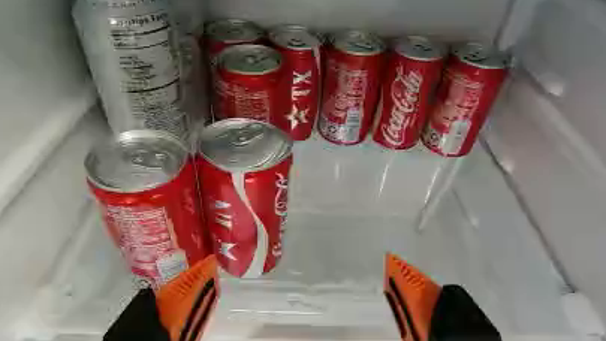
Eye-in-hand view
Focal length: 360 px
Width-wise, the red drink can seen at <355, 53> comes in at 0.052 m.
Taking its longest dimension, the red drink can seen at <355, 53> measures about 0.111 m.
As the crow flies, the neighbour can seen at <142, 180> to the fridge seen at <597, 222> is 0.305 m.
The depth at the red drink can seen at <355, 53> is 0.320 m.
